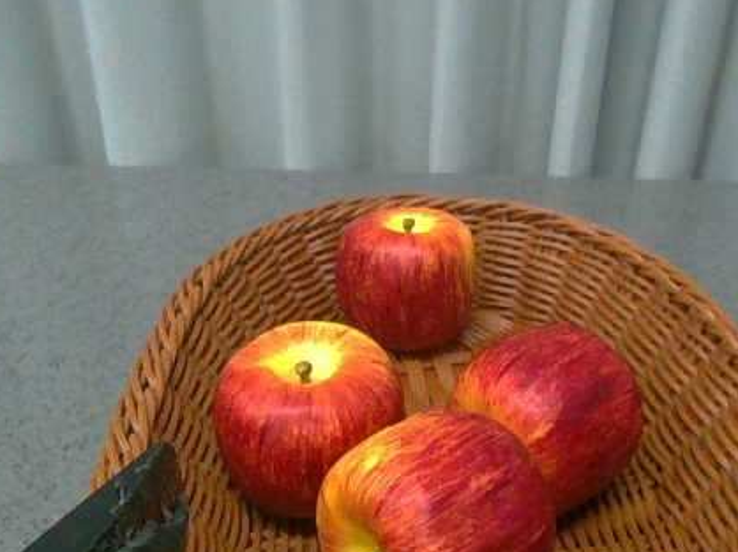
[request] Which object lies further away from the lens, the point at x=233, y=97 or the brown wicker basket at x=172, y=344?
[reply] The point at x=233, y=97 is further.
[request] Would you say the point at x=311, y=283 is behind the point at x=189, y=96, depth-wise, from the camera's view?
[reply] No
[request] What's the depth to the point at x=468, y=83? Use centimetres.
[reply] Approximately 61.1 cm.
